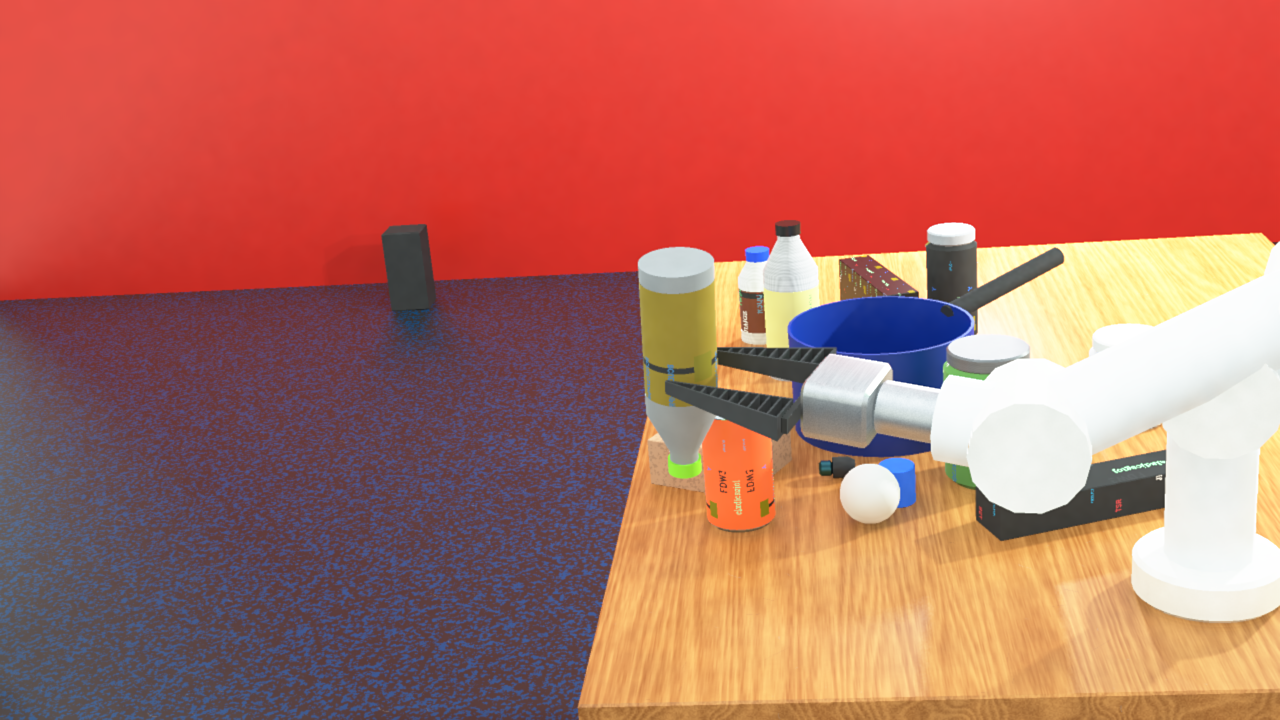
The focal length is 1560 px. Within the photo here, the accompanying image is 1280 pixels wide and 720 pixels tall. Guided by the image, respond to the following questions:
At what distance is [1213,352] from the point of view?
1186 mm

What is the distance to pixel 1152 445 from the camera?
160.9 cm

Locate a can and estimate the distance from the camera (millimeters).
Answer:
(738, 477), 1472 millimeters

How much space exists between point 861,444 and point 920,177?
10.713 feet

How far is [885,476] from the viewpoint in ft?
4.815

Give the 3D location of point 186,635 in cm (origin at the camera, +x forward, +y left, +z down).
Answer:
(269.1, 78.1, 47.4)

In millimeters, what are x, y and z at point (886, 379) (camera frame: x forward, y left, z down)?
(1297, -205, 16)

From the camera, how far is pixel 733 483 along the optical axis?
147.4 centimetres

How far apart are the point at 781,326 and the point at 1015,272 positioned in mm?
277

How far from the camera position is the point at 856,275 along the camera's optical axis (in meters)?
1.933

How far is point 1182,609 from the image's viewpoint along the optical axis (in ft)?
4.161

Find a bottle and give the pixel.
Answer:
(678, 347)

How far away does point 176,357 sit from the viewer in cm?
419.4

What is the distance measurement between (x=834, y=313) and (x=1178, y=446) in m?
0.574

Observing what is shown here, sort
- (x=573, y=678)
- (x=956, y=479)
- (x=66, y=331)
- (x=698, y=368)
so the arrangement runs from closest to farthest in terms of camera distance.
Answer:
1. (x=698, y=368)
2. (x=956, y=479)
3. (x=573, y=678)
4. (x=66, y=331)

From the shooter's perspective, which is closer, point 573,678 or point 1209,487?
point 1209,487

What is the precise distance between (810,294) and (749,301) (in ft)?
0.541

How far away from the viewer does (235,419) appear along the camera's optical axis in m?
3.697

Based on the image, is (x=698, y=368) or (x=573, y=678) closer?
(x=698, y=368)
